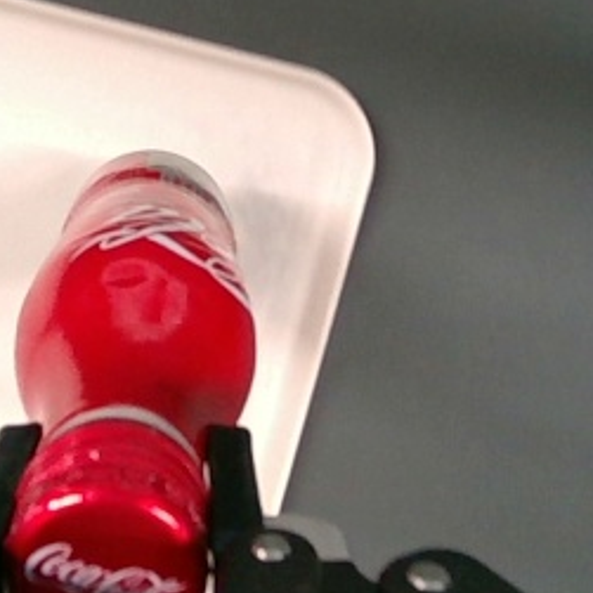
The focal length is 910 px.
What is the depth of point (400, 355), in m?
0.368
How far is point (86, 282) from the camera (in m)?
0.169
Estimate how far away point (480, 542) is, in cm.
37.2
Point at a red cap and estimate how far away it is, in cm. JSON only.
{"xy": [107, 530], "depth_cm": 11.3}
